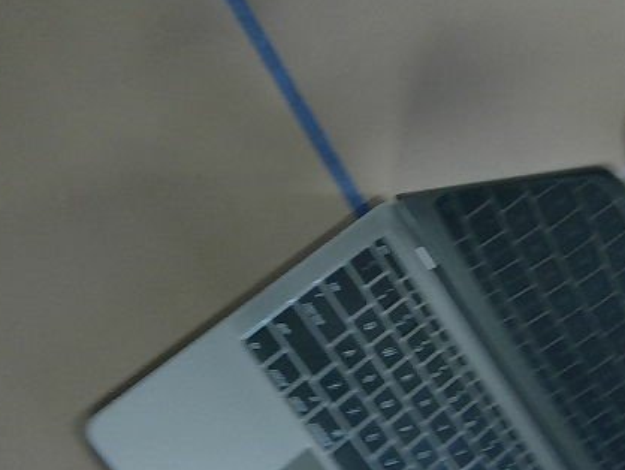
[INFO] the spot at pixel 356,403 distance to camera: 39.6cm
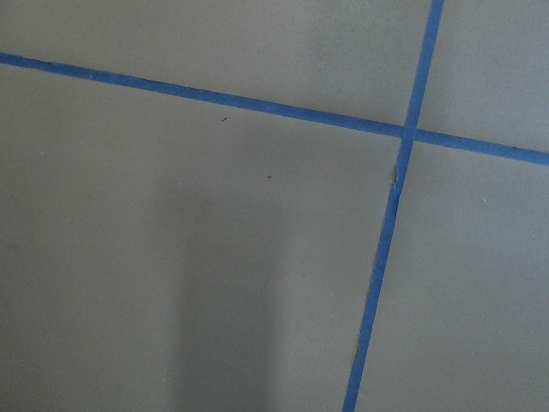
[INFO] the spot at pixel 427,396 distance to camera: 34.3cm
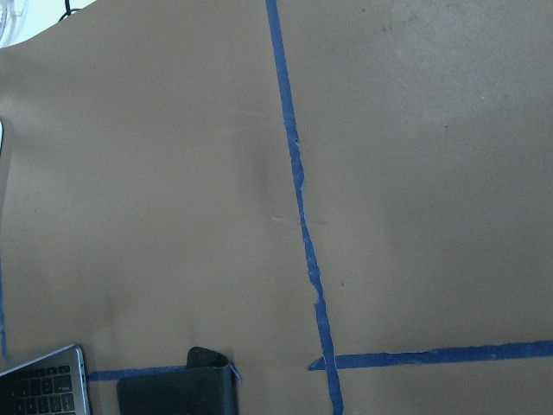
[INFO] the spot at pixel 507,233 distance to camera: 26.7cm
